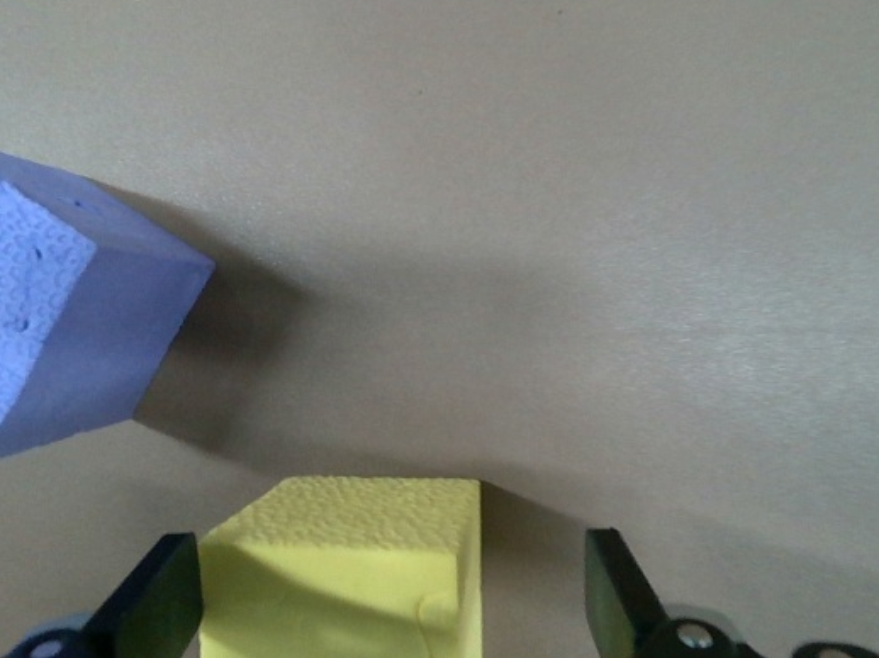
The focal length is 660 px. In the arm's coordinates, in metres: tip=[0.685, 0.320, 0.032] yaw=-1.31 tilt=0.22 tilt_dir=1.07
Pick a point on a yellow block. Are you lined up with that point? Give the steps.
Yellow block: pixel (343, 580)
Spot straight below the gripper: (393, 541)
Gap right in the picture: about -0.005 m
Gap up in the picture: about 0.000 m
Picture right, in the arm's axes = (cos(yaw), sin(yaw)) = (cos(-1.31), sin(-1.31)) = (0.258, -0.966)
Picture up, in the arm's axes = (-sin(yaw), cos(yaw)) = (0.966, 0.258)
Move = gap right * picture right + gap up * picture up = -0.005 * (0.258, -0.966) + 0.000 * (0.966, 0.258) = (-0.001, 0.005) m
Target = tip + move = (0.685, 0.320) + (-0.001, 0.005) = (0.684, 0.325) m
Distance to move = sqrt((-0.001)^2 + 0.005^2) = 0.005 m
Lined up (within 0.02 m)? 0.005 < 0.02, so yes
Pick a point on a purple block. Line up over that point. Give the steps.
Purple block: pixel (43, 301)
Spot straight below the gripper: (393, 541)
Gap right in the picture: about -0.075 m
Gap up in the picture: about 0.060 m
Picture right, in the arm's axes = (cos(yaw), sin(yaw)) = (cos(-1.31), sin(-1.31)) = (0.258, -0.966)
Picture up, in the arm's axes = (-sin(yaw), cos(yaw)) = (0.966, 0.258)
Move = gap right * picture right + gap up * picture up = -0.075 * (0.258, -0.966) + 0.060 * (0.966, 0.258) = (0.039, 0.088) m
Target = tip + move = (0.685, 0.320) + (0.039, 0.088) = (0.724, 0.408) m
Distance to move = sqrt(0.039^2 + 0.088^2) = 0.096 m
Lined up before moving (within 0.02 m)? 0.096 >= 0.02, so no
